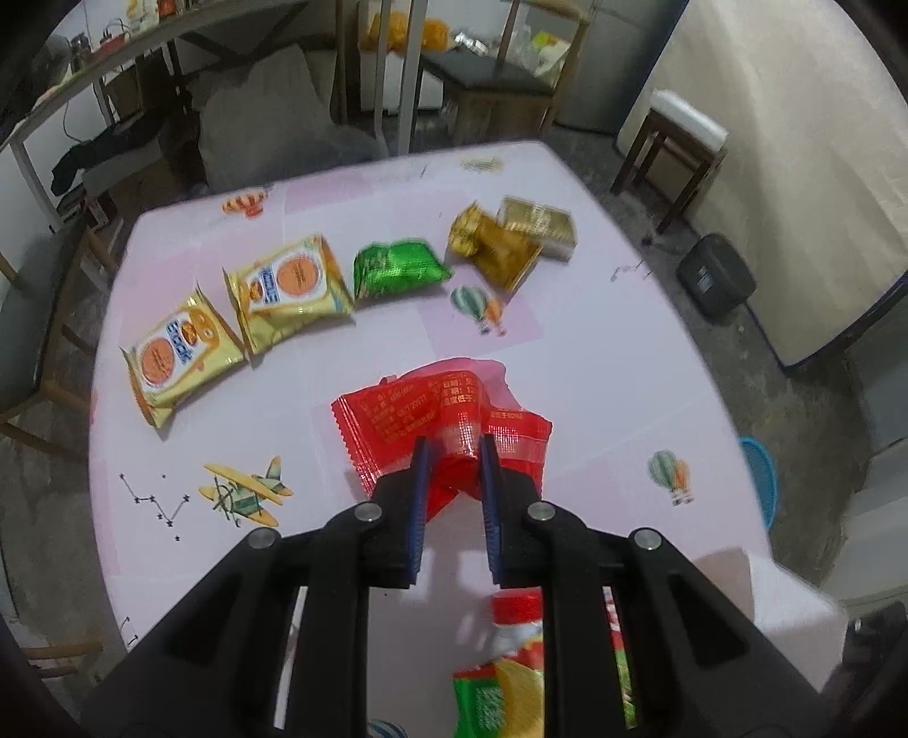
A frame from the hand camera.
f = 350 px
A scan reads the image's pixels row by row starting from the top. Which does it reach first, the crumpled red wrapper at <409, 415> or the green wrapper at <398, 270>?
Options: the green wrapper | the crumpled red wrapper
the green wrapper
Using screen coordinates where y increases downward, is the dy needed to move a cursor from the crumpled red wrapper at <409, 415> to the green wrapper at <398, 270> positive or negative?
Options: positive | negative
negative
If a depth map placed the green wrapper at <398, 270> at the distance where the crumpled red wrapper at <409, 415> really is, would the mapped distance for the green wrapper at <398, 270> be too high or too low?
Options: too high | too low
too low
